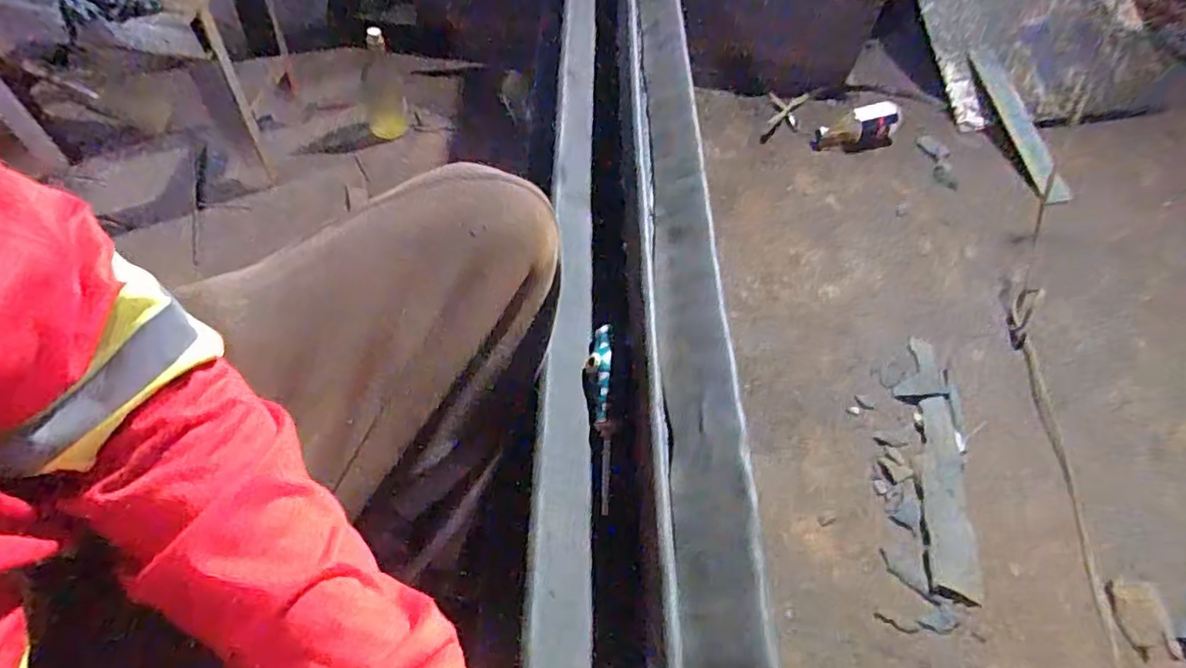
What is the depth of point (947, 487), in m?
0.79
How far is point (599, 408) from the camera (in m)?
0.50
